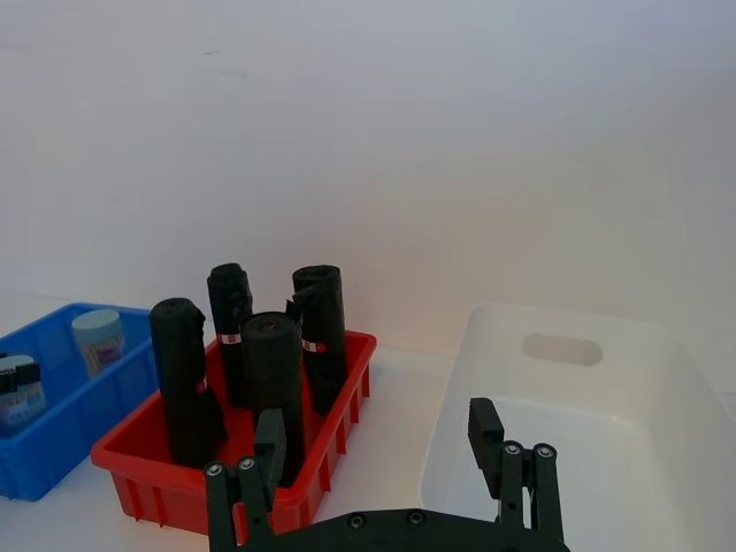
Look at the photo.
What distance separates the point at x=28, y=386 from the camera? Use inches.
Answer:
16.6 in
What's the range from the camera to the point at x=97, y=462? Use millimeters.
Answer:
344 mm
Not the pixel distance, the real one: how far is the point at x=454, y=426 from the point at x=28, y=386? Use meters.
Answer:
0.396 m
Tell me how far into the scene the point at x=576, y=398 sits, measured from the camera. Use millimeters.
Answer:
476 mm
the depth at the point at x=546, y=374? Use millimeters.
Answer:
481 mm
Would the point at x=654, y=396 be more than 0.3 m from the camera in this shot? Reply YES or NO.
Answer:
YES
